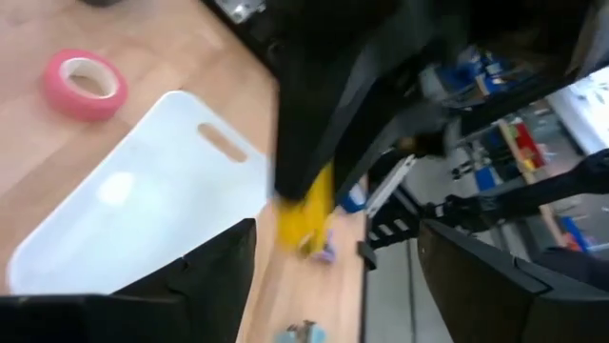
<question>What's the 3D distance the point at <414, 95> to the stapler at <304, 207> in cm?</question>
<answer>7.2 centimeters</answer>
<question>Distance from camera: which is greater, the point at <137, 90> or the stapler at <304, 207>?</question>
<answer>the point at <137, 90></answer>
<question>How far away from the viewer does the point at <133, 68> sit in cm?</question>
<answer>34.3 centimeters</answer>
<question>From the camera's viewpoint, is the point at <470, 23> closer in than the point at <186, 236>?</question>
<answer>yep</answer>
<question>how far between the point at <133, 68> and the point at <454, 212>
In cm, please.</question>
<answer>71.0 centimeters</answer>
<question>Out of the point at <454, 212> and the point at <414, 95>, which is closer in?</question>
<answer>the point at <414, 95></answer>
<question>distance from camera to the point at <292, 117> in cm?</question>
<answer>11.0 centimeters</answer>
